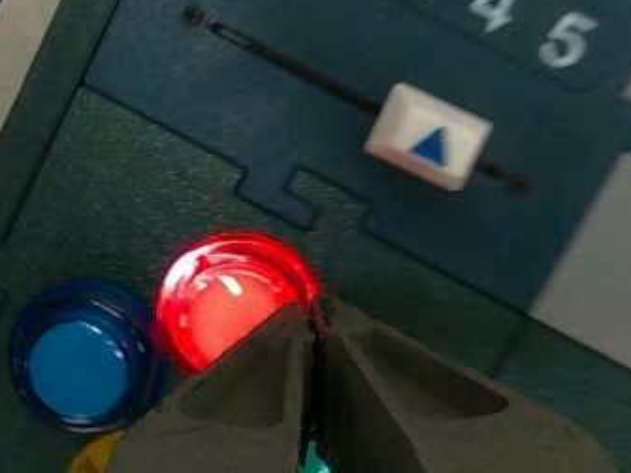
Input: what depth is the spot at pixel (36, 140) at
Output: 6.2 inches
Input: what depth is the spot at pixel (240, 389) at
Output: 3.8 inches
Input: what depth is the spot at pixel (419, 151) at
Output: 5.6 inches
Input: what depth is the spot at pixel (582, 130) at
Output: 6.2 inches
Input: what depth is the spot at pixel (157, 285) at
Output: 6.4 inches
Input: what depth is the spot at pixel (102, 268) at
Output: 6.4 inches
